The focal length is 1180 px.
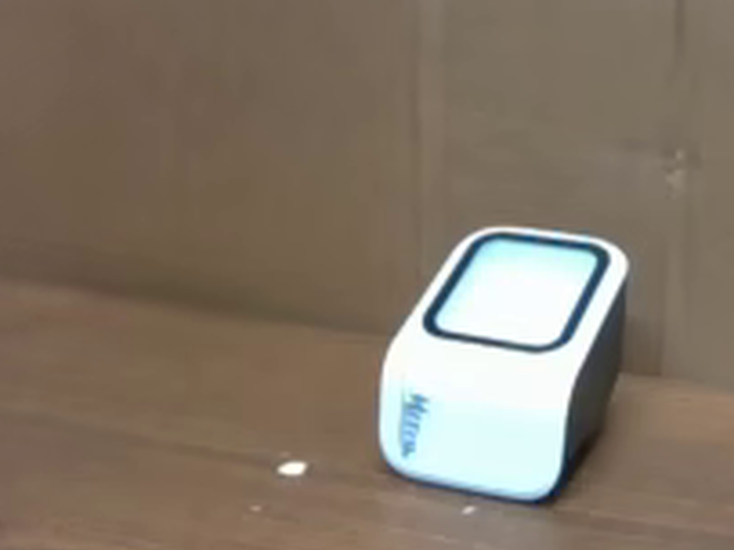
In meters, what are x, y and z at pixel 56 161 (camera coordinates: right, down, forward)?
(-0.192, -0.069, 0.806)

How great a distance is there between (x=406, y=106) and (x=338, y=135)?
0.161 feet

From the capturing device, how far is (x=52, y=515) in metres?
0.526

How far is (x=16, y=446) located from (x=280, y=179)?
22.5 centimetres

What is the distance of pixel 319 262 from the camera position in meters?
0.732

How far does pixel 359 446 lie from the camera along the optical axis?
1.887ft

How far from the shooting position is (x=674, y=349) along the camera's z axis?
635mm

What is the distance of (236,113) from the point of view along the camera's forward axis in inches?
28.72

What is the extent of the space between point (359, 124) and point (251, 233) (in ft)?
0.350

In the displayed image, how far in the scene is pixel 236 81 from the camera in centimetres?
72.2

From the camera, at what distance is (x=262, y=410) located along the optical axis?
0.619m

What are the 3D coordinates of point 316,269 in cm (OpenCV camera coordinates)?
(-2.7, -0.2, 73.5)

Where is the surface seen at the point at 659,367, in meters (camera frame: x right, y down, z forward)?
(0.164, 0.051, 0.641)

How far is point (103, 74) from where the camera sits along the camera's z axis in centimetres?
76.7

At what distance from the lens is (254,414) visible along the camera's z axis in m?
0.619

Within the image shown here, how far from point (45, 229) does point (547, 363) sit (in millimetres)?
438

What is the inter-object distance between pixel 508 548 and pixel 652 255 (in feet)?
0.710

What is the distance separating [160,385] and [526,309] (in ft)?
0.728
